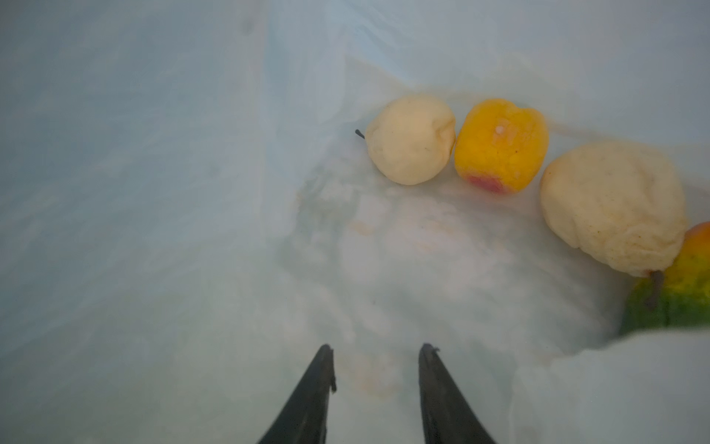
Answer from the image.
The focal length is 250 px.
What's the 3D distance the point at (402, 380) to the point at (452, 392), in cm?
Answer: 10.6
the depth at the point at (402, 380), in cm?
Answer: 16.0
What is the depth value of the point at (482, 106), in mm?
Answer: 192
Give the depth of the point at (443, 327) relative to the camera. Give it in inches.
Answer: 6.8
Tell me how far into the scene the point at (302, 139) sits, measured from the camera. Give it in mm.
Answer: 285
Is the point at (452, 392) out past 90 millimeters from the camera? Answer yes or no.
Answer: No
